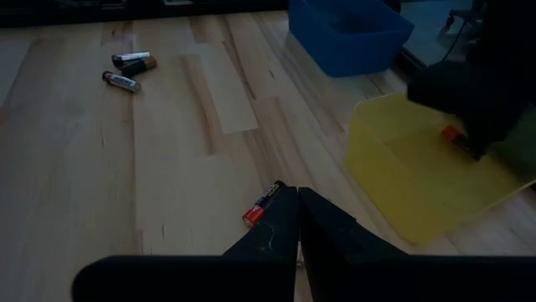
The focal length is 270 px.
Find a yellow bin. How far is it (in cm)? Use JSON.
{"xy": [391, 129], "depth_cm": 29.9}
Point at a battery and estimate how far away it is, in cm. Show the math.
Location: (115, 80)
Edges: (102, 75), (140, 88)
Apparent size = √((140 - 102)² + (88 - 75)²) = 40 px
True size ≈ 5.2 cm
Distance from the camera = focal length × true size / apparent size = 270 × 5.2 / 40 = 35.1 cm
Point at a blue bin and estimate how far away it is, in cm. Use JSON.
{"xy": [354, 38], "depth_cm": 34.4}
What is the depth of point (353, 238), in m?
0.064
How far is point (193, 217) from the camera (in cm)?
23.4
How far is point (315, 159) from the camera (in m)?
0.287
